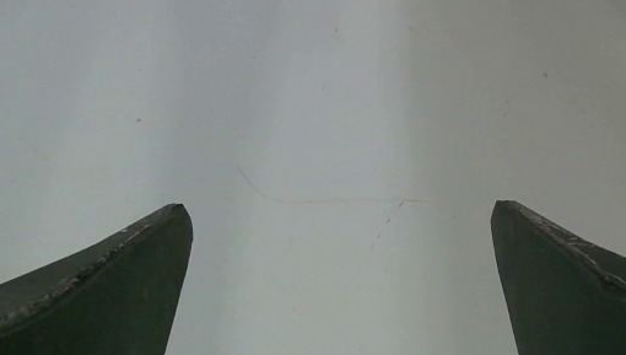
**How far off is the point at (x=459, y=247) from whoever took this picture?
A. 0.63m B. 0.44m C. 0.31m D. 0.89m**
B. 0.44m

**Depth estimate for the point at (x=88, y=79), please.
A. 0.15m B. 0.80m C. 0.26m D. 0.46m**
D. 0.46m

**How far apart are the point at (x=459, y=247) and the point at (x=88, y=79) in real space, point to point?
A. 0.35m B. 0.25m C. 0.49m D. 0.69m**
A. 0.35m

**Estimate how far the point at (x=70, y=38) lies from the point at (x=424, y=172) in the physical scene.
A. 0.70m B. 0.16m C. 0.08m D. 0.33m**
D. 0.33m

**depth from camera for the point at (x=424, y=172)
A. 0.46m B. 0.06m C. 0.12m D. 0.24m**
A. 0.46m

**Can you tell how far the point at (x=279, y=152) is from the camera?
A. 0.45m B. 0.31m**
A. 0.45m

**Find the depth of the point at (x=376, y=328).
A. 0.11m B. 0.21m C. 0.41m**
C. 0.41m

